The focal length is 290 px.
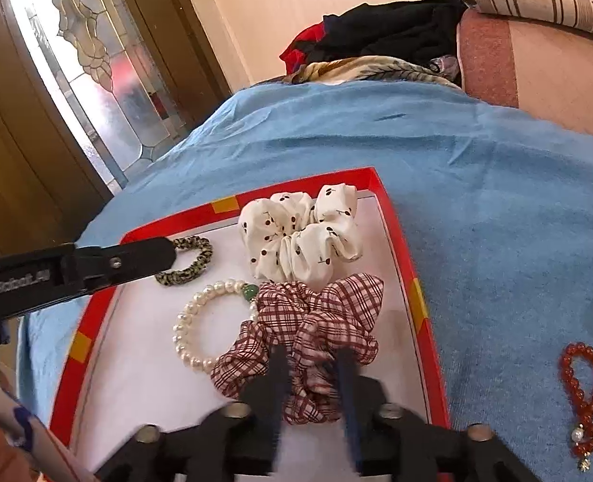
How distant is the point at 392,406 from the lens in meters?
0.072

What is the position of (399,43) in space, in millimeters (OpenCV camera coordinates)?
(202, -416, 477)

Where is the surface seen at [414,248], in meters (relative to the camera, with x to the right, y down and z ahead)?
(0.082, 0.004, 0.192)

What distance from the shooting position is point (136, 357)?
0.612ft

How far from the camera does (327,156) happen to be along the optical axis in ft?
1.077

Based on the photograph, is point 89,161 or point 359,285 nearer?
point 359,285

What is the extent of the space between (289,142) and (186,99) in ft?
2.515

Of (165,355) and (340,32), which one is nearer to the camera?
(165,355)

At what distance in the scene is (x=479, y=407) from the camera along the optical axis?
10.6 cm

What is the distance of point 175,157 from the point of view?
1.675 feet

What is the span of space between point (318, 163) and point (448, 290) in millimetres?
212

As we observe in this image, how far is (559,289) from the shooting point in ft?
0.424

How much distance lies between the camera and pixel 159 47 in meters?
0.767

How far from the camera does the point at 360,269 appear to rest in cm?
18.5

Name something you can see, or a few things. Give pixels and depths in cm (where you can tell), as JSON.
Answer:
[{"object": "pearl bracelet", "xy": [193, 326]}, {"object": "leopard-print hair tie", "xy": [191, 263]}, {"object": "white cherry-print scrunchie", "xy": [303, 240], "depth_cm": 17.7}, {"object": "red bead bracelet", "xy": [585, 392]}, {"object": "red-rimmed tray", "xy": [415, 292], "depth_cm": 13.5}, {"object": "red plaid scrunchie", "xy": [310, 326], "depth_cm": 12.6}]

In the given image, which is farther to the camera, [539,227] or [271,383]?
[539,227]

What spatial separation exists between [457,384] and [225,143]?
47.3 cm

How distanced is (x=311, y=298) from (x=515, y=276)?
0.435 feet
